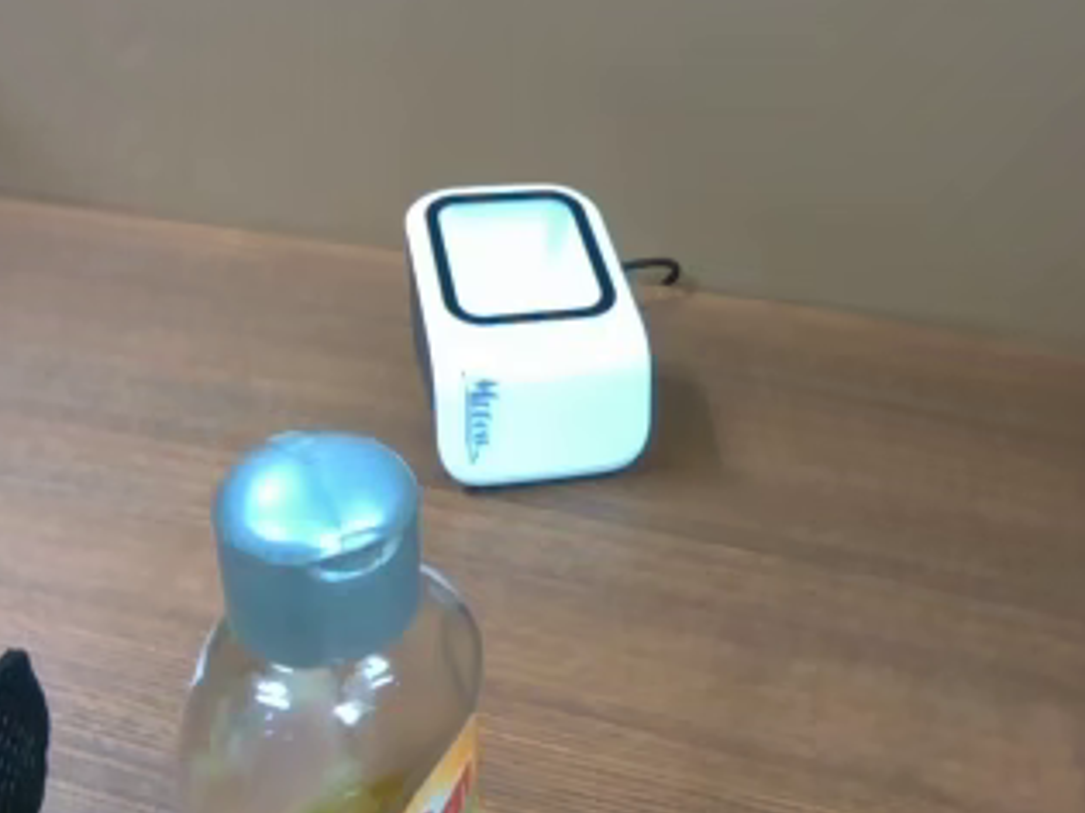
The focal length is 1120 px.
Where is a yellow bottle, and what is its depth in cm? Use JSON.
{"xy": [332, 807], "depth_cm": 17.7}
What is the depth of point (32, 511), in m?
0.431
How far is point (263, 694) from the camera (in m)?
0.174
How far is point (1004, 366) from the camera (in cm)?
57.7
